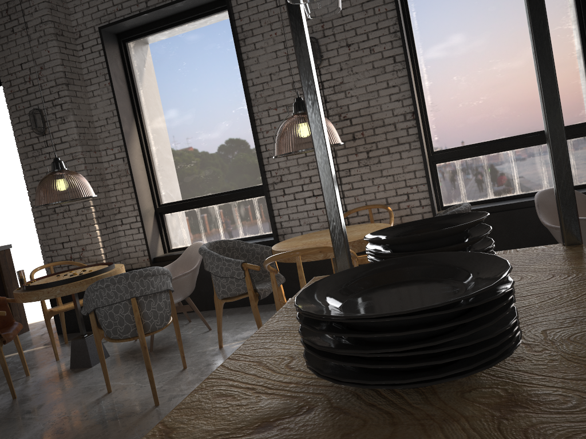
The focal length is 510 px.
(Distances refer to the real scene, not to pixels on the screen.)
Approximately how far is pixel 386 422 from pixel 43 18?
615cm

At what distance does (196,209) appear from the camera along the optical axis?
19.6 ft

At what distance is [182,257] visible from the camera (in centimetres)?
529

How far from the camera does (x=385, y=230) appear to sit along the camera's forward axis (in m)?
1.16

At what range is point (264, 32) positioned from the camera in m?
5.14

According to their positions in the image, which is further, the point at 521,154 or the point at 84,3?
the point at 84,3

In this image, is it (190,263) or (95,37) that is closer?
(190,263)

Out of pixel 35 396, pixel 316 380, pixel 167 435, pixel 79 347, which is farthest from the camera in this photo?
pixel 79 347

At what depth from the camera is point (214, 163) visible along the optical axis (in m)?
5.83

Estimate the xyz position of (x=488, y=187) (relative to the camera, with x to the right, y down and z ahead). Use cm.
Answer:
(190, -21, 494)

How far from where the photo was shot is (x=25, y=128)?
5793 mm

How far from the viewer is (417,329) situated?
593 millimetres

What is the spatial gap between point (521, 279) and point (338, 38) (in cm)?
427

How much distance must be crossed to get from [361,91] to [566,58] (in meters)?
1.86

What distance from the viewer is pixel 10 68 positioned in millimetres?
5751

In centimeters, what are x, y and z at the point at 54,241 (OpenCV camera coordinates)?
(-276, 38, 588)

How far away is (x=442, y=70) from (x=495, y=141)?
86 centimetres

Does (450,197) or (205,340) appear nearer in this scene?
(205,340)

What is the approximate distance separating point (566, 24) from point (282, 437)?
505cm

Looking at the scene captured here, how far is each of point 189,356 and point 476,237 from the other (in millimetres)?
3649

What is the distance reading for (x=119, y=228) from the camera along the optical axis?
5.99m

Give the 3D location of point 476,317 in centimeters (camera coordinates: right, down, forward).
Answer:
(22, 13, 59)

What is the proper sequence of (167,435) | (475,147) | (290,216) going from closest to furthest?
1. (167,435)
2. (475,147)
3. (290,216)
